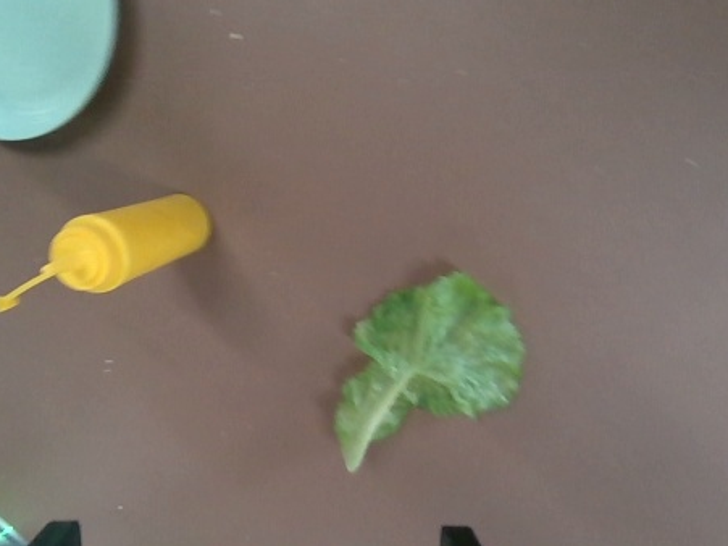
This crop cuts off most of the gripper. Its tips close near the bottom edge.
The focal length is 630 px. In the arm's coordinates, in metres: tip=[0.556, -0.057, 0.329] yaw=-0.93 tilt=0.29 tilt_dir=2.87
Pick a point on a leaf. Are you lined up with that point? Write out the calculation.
Leaf: at (441, 341)
Where the gripper would land: (387, 270)
Error right in the image: about 0.043 m
Error up in the image: about -0.047 m
Image right, in the arm's axes = (cos(yaw), sin(yaw)) = (cos(-0.93), sin(-0.93)) = (0.598, -0.802)
Image up, in the arm's axes = (-sin(yaw), cos(yaw)) = (0.802, 0.598)
Move = error right * image right + error up * image up = 0.043 * (0.598, -0.802) + (-0.047) * (0.802, 0.598) = (-0.012, -0.063) m
Goal = tip + move = (0.556, -0.057) + (-0.012, -0.063) = (0.544, -0.120) m
Distance to move = sqrt((-0.012)^2 + (-0.063)^2) = 0.064 m
Lined up (within 0.02 m)? 0.064 >= 0.02, so no
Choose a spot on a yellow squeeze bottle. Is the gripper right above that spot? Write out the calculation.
Yellow squeeze bottle: at (104, 249)
Where the gripper would land: (387, 270)
Error right in the image: about -0.152 m
Error up in the image: about 0.037 m
Image right, in the arm's axes = (cos(yaw), sin(yaw)) = (cos(-0.93), sin(-0.93)) = (0.598, -0.802)
Image up, in the arm's axes = (-sin(yaw), cos(yaw)) = (0.802, 0.598)
Move = error right * image right + error up * image up = -0.152 * (0.598, -0.802) + 0.037 * (0.802, 0.598) = (-0.061, 0.144) m
Goal = tip + move = (0.556, -0.057) + (-0.061, 0.144) = (0.495, 0.087) m
Distance to move = sqrt((-0.061)^2 + 0.144^2) = 0.156 m
Lined up (within 0.02 m)? 0.156 >= 0.02, so no
